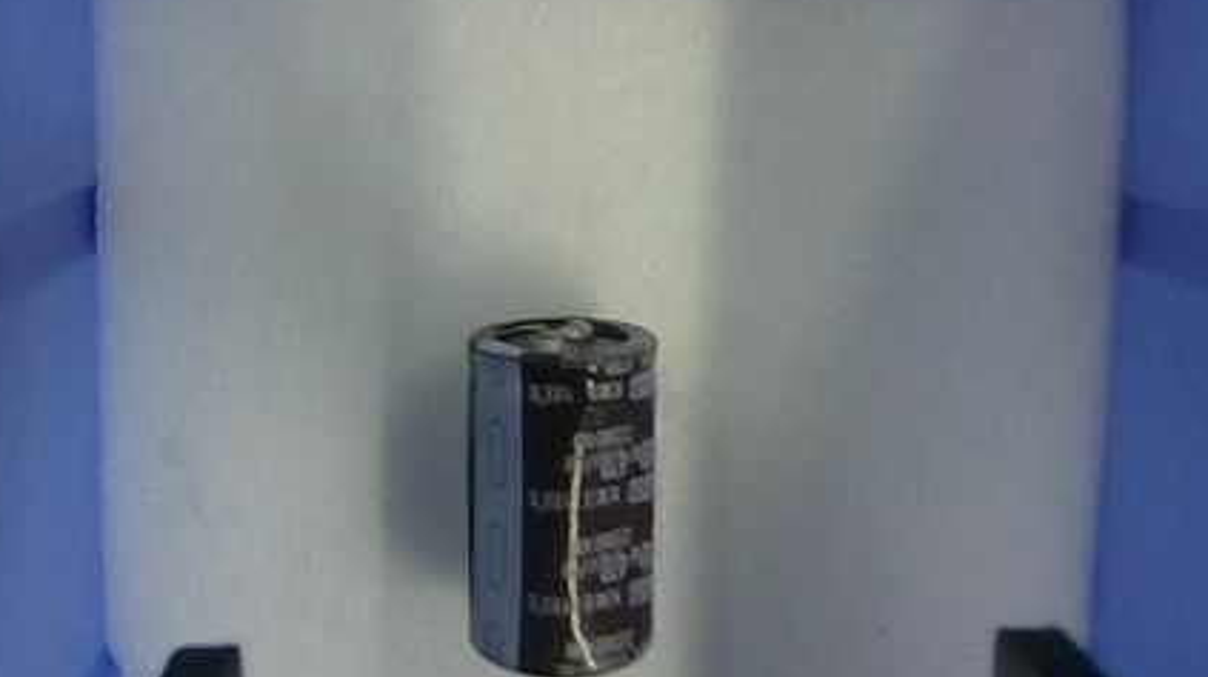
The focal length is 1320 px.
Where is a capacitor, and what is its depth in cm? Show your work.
Pixel: (558, 387)
Opposite edges: (469, 497), (652, 497)
Span in pixels = 652 - 469 = 183 px
True span ≈ 2.9 cm
Distance from the camera = focal length × true span / span in pixels = 1320 × 2.9 / 183 = 20.9 cm
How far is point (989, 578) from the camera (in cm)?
23.2
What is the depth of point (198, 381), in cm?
22.4
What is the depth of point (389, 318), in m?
0.225
